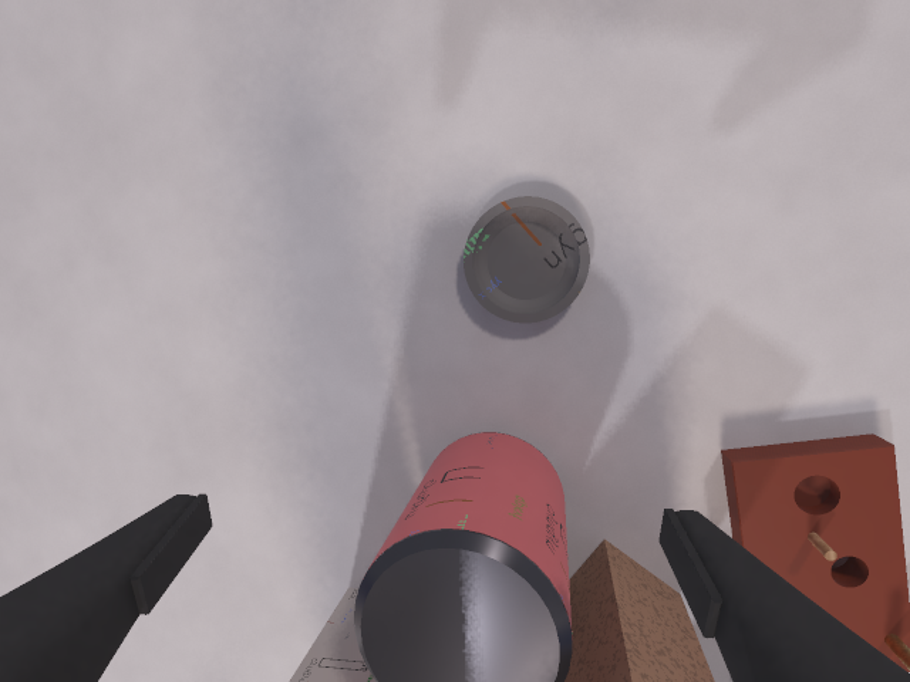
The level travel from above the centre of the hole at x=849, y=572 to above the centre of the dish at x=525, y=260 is 20.3 cm.
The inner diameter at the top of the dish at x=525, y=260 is 5.1 cm.
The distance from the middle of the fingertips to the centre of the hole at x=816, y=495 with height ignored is 15.2 cm.
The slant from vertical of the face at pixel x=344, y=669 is 0°.
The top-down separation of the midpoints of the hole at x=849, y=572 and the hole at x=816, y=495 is 3.9 cm.
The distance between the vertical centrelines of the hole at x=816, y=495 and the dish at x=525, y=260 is 16.8 cm.
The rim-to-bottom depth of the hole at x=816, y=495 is 0.8 cm.
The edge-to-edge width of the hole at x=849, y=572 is 1.5 cm.
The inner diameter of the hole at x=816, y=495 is 1.9 cm.
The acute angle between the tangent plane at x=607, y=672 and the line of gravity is 0°.
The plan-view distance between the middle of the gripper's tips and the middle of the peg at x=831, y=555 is 15.9 cm.
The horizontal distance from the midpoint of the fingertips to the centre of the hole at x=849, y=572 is 18.0 cm.
